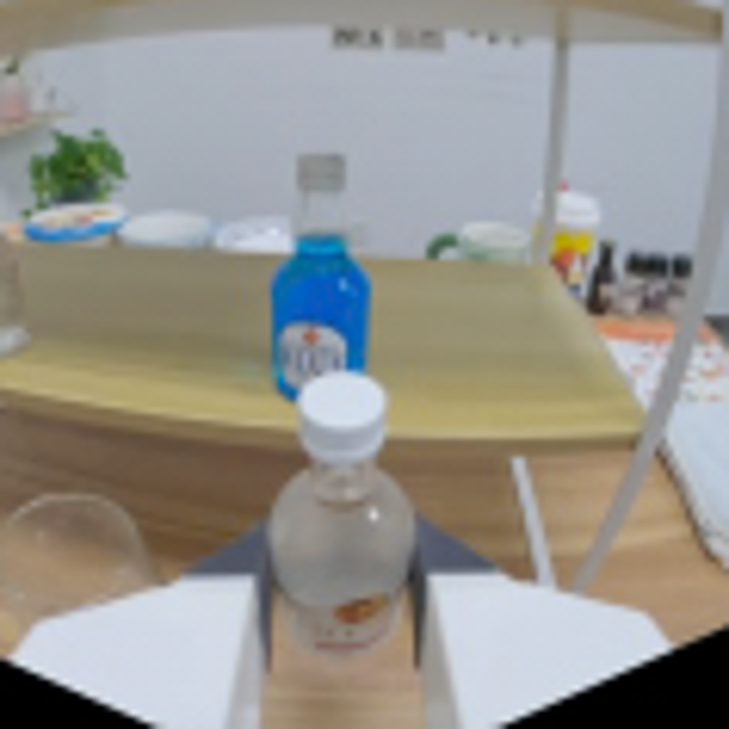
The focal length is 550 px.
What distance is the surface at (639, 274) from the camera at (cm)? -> 63.9 centimeters
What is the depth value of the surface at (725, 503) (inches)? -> 13.4 inches
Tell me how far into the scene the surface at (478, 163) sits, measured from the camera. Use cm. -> 189.2 centimeters
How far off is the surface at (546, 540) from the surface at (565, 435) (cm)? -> 18.3 centimeters
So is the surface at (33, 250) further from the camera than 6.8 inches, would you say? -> yes
